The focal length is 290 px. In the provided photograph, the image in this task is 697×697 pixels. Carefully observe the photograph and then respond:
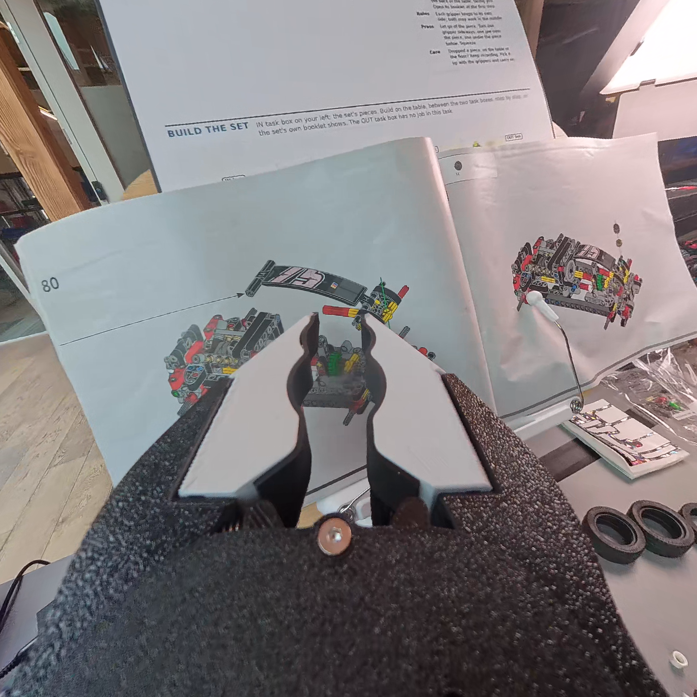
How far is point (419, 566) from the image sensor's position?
1.89 inches

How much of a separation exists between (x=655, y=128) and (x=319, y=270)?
0.493 metres

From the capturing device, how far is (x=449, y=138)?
204 mm

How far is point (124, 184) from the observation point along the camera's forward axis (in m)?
2.705

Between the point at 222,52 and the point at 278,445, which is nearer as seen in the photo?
the point at 278,445

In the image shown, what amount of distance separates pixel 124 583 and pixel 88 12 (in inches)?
166.13

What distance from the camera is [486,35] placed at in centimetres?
21.7

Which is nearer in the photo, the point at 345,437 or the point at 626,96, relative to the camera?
the point at 345,437

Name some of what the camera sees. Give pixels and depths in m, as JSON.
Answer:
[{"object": "grey bench", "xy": [648, 611], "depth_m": 0.241}, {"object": "sticker sheet", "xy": [622, 437], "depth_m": 0.365}, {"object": "open instruction booklet", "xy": [241, 271], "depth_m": 0.162}, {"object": "large white printed sheet", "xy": [320, 75], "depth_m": 0.180}]

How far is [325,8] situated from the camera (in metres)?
0.184

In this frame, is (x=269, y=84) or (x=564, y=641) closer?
(x=564, y=641)

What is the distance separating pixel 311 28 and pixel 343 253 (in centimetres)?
14.4

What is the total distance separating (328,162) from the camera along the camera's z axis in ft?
0.517

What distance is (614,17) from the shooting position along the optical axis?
10.75 inches

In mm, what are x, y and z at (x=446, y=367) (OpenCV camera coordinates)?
(64, 12, 191)

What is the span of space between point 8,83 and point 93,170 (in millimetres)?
1401

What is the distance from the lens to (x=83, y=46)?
2.466 metres

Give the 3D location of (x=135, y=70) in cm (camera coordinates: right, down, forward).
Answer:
(-11.2, -14.6, 15.4)
